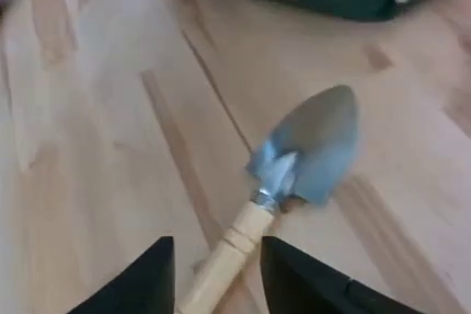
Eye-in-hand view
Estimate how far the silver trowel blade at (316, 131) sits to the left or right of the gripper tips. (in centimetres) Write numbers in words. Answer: five centimetres right
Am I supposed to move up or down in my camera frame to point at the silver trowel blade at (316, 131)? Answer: up
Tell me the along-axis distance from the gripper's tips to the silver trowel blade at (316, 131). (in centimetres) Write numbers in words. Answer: eight centimetres
